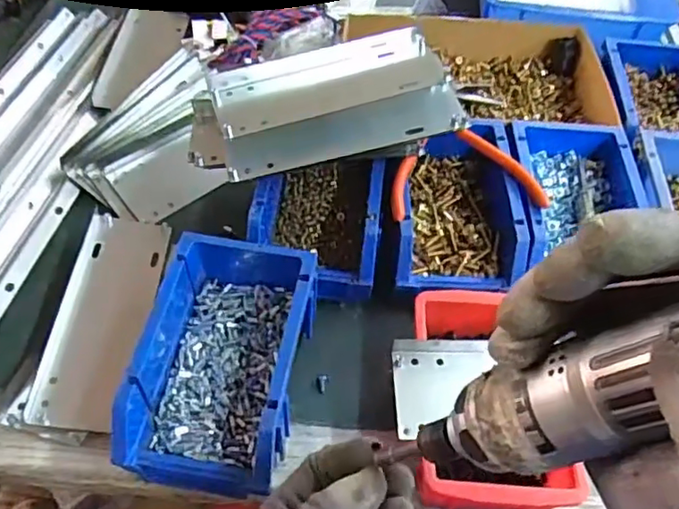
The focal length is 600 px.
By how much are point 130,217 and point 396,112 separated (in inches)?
9.95

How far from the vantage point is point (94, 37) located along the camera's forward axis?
0.659 metres

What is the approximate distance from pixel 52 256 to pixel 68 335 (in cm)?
9.2

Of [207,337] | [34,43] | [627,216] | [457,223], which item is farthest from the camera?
[34,43]

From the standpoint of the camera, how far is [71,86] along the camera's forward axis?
60.1 centimetres

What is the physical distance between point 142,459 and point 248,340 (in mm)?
112

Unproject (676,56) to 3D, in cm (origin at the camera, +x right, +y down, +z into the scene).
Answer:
(34.7, -20.3, 61.2)

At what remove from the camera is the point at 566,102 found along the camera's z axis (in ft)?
2.090

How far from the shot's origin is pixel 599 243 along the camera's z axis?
180 millimetres

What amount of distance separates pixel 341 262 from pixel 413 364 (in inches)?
5.30

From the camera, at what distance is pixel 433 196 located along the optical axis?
53.4 cm

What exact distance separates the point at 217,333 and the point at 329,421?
0.104 metres

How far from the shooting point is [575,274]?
0.639 feet

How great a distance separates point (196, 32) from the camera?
62.4 cm

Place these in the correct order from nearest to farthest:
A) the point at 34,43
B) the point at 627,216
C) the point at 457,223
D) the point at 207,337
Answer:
the point at 627,216 → the point at 207,337 → the point at 457,223 → the point at 34,43

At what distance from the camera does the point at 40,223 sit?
508mm

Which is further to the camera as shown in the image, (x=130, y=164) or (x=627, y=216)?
(x=130, y=164)

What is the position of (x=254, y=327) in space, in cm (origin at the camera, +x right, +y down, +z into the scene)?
(-6.4, 5.5, 44.7)

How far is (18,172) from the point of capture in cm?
52.8

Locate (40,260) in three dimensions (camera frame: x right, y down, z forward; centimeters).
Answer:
(-24.6, 0.5, 49.1)

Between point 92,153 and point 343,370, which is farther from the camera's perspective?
point 92,153

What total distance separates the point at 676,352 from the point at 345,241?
0.367 meters
